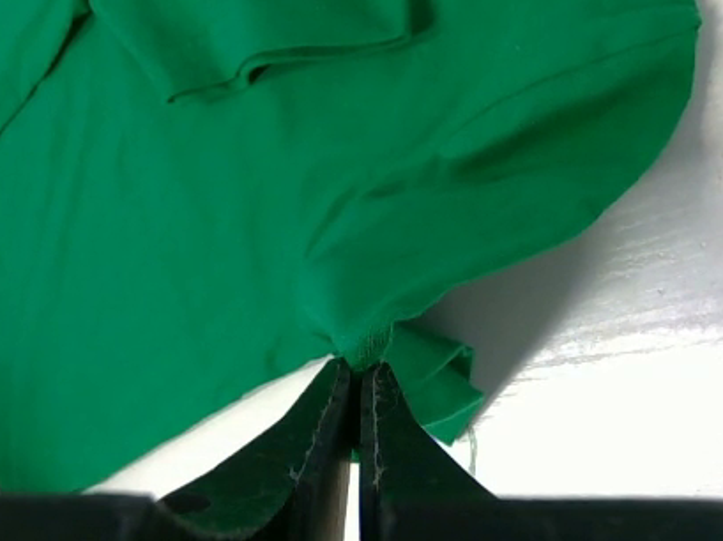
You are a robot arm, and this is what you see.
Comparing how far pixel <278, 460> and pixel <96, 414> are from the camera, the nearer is pixel <278, 460>.
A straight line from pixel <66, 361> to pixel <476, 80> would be 0.322 meters long.
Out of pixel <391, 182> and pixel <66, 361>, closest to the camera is pixel <391, 182>.
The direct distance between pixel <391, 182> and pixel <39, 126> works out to 0.238 meters.
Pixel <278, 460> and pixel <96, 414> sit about 0.373 meters from each other.
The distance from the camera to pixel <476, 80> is 0.231 meters.
